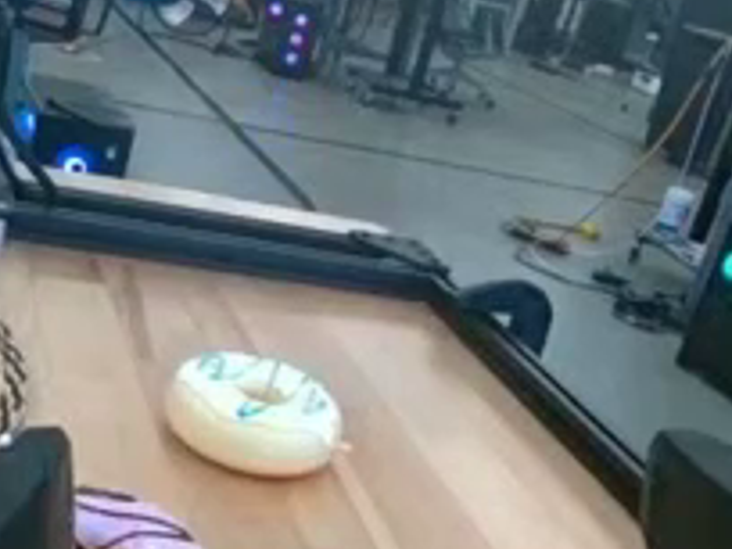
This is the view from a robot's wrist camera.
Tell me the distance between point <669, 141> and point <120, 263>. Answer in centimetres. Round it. Somewhere around 488 cm.
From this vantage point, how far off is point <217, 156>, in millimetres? Roughly 4074 mm from the viewpoint.
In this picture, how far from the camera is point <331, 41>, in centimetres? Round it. Depth: 536 cm.
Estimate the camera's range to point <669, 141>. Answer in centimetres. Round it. It's about 536 cm away.
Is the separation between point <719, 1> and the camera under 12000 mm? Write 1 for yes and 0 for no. 1
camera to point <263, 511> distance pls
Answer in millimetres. About 501 mm.
